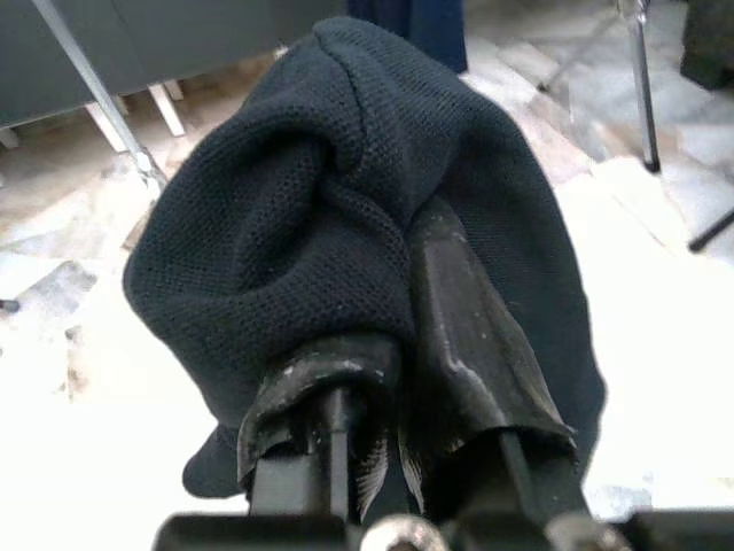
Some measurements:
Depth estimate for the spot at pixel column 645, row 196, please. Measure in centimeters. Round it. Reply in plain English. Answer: The depth of the spot at pixel column 645, row 196 is 109 cm.
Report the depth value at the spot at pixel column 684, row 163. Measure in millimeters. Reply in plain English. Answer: The distance between the lens and the spot at pixel column 684, row 163 is 1138 mm.
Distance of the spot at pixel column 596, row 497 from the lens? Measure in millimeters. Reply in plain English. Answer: The range from the camera to the spot at pixel column 596, row 497 is 717 mm.
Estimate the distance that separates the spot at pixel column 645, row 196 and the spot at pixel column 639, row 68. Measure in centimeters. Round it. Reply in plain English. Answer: From the spot at pixel column 645, row 196 to the spot at pixel column 639, row 68 it is 30 cm.
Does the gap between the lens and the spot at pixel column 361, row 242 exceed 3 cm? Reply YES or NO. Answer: YES.
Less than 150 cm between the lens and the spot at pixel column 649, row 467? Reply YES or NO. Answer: YES.
